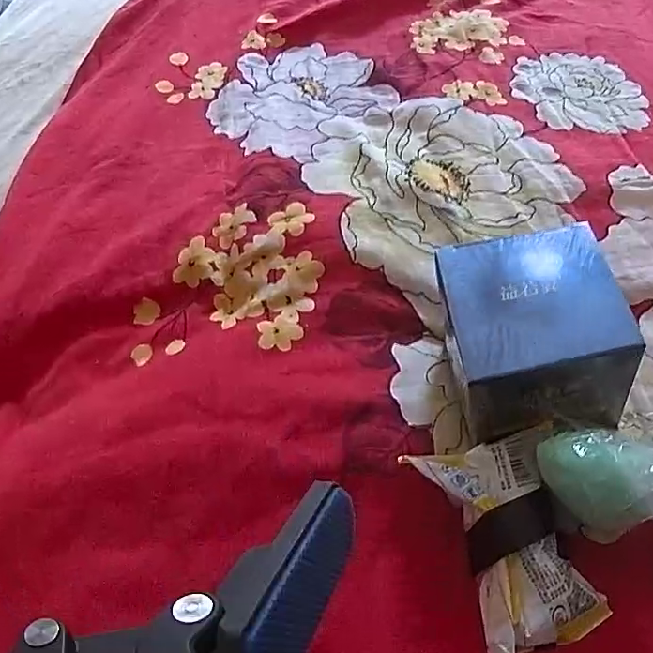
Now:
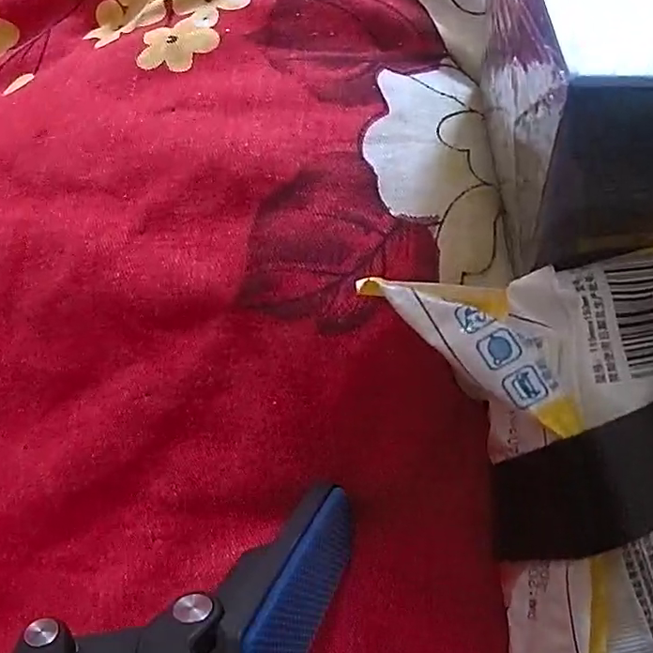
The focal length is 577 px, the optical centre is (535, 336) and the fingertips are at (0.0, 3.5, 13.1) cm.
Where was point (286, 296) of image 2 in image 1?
[363, 463]
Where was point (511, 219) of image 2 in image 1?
[467, 419]
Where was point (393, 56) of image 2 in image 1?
[397, 334]
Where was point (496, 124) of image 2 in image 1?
[454, 374]
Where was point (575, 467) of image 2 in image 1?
[493, 523]
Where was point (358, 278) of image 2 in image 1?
[397, 455]
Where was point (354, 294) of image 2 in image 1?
[396, 461]
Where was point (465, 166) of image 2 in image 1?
[442, 395]
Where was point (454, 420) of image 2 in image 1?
[448, 515]
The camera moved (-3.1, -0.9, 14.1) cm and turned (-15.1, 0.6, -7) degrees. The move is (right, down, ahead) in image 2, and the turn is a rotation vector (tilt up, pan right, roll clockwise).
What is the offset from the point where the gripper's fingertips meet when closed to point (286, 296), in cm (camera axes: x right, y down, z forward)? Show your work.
In image 1: (363, 463)
Lens distortion: too large to triangulate
Depth by eye ≈ 11.3 cm
Right of the camera ≈ -5.2 cm
Down from the camera ≈ -0.8 cm
Offset = (right, down, depth) - fingertips = (-5.2, -0.8, 11.3) - (0.0, 3.5, 13.1) = (-5.2, -4.3, -1.8) cm
Is that point where the fingertips would close? no
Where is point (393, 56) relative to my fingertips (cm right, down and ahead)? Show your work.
In image 1: (397, 334)
Lens distortion: too large to triangulate
Depth by eye ≈ 14.0 cm
Right of the camera ≈ -3.9 cm
Down from the camera ≈ -7.6 cm
Offset = (right, down, depth) - fingertips = (-3.9, -7.6, 14.0) - (0.0, 3.5, 13.1) = (-3.9, -11.1, 0.9) cm
Is that point where the fingertips would close? no
